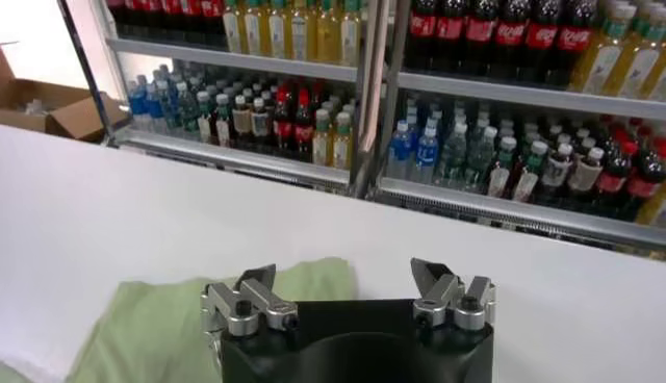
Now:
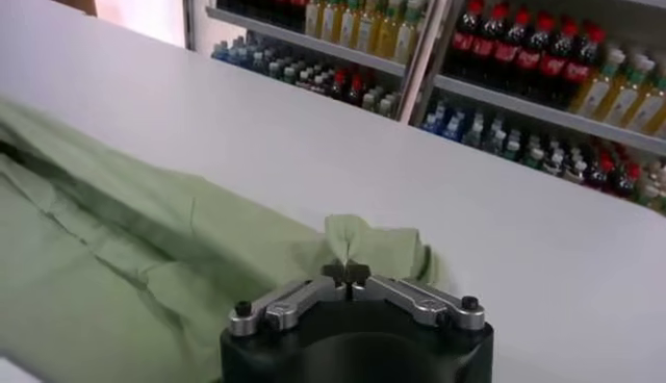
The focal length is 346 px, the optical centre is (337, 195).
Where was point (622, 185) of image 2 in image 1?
[652, 169]
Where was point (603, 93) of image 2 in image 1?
[612, 59]
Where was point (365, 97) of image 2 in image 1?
[318, 114]
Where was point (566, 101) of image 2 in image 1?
[566, 77]
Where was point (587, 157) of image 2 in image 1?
[600, 139]
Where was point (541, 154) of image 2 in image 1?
[545, 147]
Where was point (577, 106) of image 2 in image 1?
[580, 82]
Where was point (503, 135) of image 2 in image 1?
[494, 133]
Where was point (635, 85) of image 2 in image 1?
[653, 43]
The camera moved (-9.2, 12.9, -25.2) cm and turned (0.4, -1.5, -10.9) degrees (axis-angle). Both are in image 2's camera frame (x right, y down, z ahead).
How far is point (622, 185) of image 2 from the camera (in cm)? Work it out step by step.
In image 1: (652, 169)
Lens distortion: small
With the camera's turn undone = (652, 169) rotated by (-0.4, 1.5, 10.9) degrees = (668, 233)
Shift in y = 233 - 185 = 48 px
Pixels from centre = 233 - 195 = 38 px
Depth = (focal length * move down - pixels from centre * move ahead) / shift = (346 * 12.9 - 38 * (-25.2)) / 48 = (4463.4 - (-957.6)) / 48 = 5421 / 48 = 112.9 cm
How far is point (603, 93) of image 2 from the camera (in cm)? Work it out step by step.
In image 1: (612, 59)
Lens distortion: small
With the camera's turn undone = (612, 59) rotated by (-0.4, 1.5, 10.9) degrees = (648, 115)
Shift in x = 648 - 603 = 45 px
Pixels from centre = 648 - 337 = 311 px
Depth = (focal length * move right - pixels from centre * move ahead) / shift = (346 * (-9.2) - 311 * (-25.2)) / 45 = (-3183.2 - (-7837.2)) / 45 = 4654 / 45 = 103.4 cm
